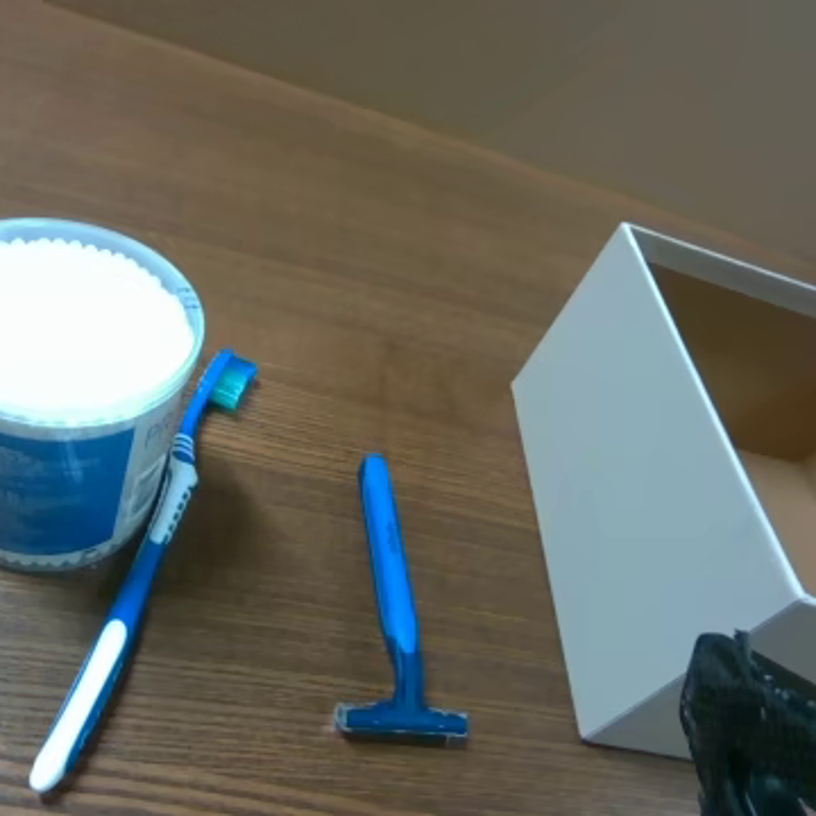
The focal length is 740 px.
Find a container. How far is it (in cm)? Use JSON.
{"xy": [44, 479], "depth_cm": 19.8}
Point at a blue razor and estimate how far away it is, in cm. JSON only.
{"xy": [402, 717], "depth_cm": 23.3}
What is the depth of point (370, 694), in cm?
24.4
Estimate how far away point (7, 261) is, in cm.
21.0
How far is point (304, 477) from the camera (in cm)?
29.9
